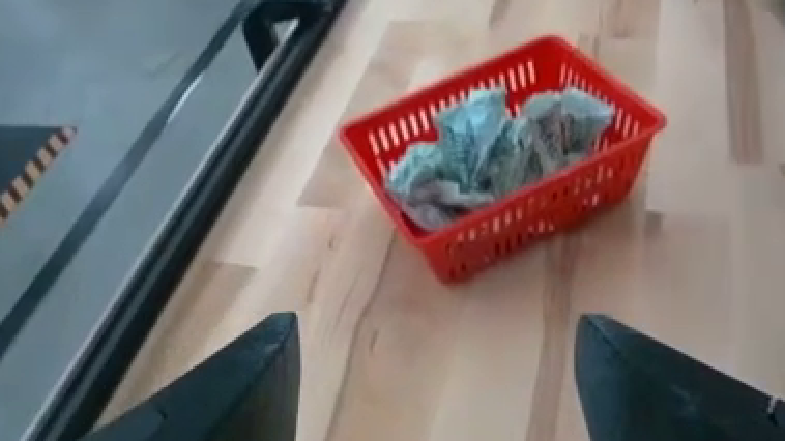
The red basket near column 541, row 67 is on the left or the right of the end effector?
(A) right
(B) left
A
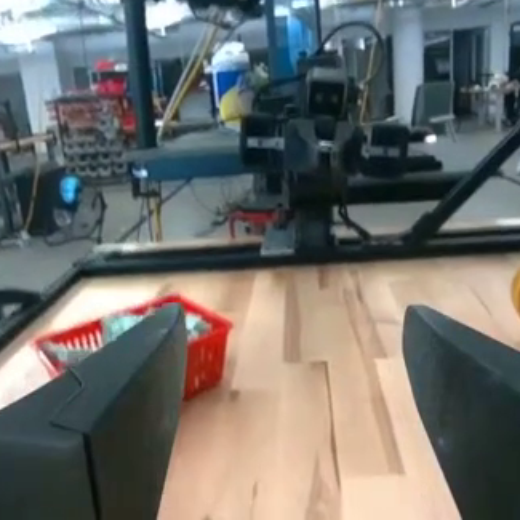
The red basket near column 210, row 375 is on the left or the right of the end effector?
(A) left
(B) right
A
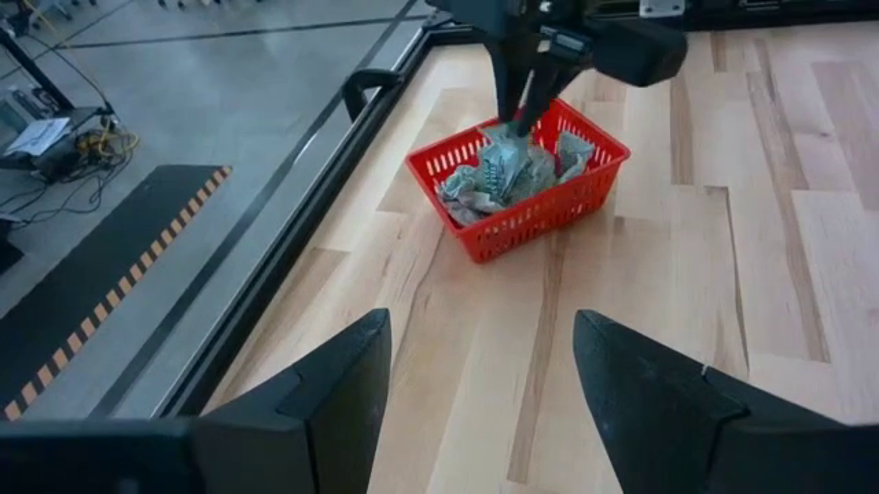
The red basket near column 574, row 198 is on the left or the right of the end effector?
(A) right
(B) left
A
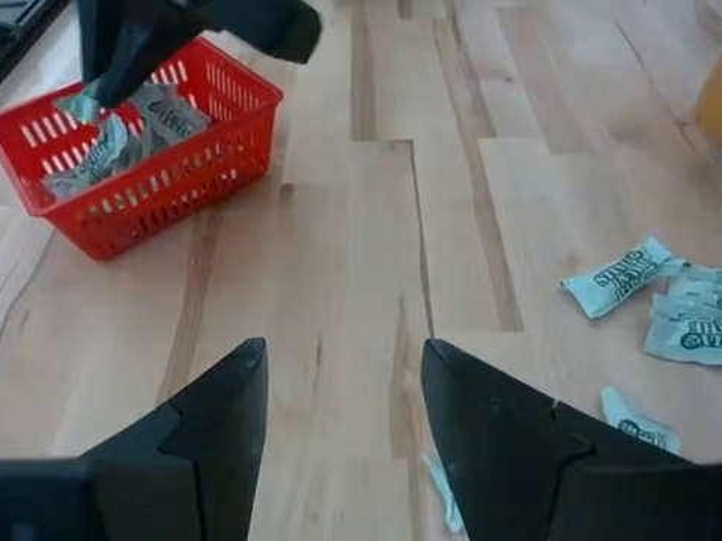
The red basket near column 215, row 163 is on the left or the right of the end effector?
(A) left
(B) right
A
